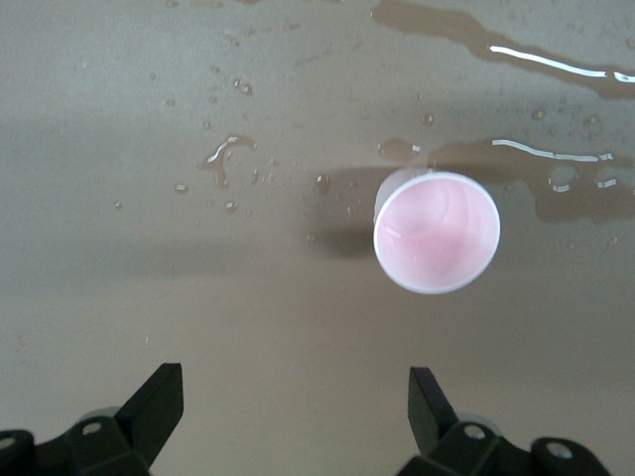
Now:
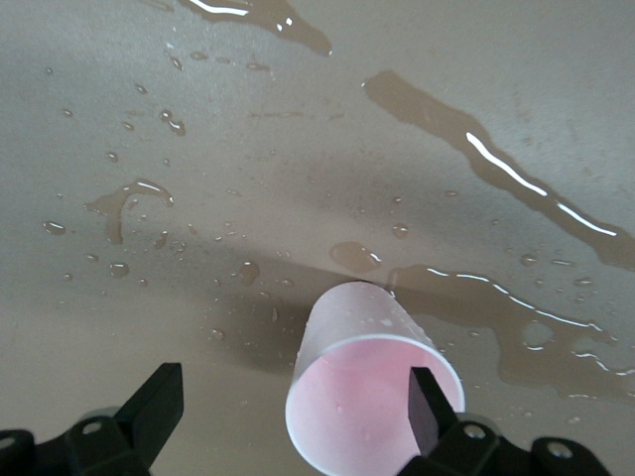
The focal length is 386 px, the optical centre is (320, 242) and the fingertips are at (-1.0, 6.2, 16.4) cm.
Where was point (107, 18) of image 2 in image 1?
[182, 25]
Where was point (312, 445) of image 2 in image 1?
[401, 275]
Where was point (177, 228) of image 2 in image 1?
[264, 165]
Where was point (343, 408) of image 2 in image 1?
[416, 258]
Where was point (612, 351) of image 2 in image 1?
[632, 172]
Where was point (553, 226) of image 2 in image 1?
[552, 81]
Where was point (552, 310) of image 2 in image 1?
[570, 152]
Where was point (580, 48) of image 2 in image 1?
out of view
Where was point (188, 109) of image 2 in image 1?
[250, 74]
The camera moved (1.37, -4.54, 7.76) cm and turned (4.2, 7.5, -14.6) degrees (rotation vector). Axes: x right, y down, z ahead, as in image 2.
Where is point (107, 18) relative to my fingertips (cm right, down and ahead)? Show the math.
Match in image 1: (182, 25)
Lens distortion: small
Corrected for the turn = (182, 25) rotated by (-4.2, -7.5, 14.6) degrees = (187, 18)
Disparity in x = 187 - 107 = 80 px
Pixels from centre = 187 - 320 = -133 px
Depth = (focal length × move right - pixels from centre × move ahead) / disparity = (386 × 1.37 - (-133) × 7.76) / 80 = (528.82 - (-1032.08)) / 80 = 1560.9 / 80 = 19.5 cm
Right of the camera ≈ -10.9 cm
Down from the camera ≈ -11.5 cm
Offset = (right, down, depth) - fingertips = (-10.9, -11.5, 19.5) - (-1.0, 6.2, 16.4) = (-9.9, -17.7, 3.1) cm
Between the fingers? no
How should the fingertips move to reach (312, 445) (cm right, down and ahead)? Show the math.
Match in image 1: (401, 275)
Lens distortion: small
Corrected for the turn = (401, 275) rotated by (-4.2, -7.5, 14.6) degrees = (336, 316)
Disparity in y = 316 - 445 = -129 px
Pixels from centre = 316 - 242 = 74 px
Depth = (focal length × move down - pixels from centre × move ahead) / disparity = (386 × (-4.54) - 74 × 7.76) / (-129) = (-1752.44 - 574.24) / (-129) = -2326.68 / (-129) = 18.0 cm
Right of the camera = (x - centre x) × depth / focal length = (312 - 320) × 18.0 / 386 = -0.4 cm
Down from the camera = (y - centre y) × depth / focal length = (445 - 242) × 18.0 / 386 = 9.5 cm
Offset = (right, down, depth) - fingertips = (-0.4, 9.5, 18.0) - (-1.0, 6.2, 16.4) = (0.6, 3.3, 1.6) cm
Between the fingers? no
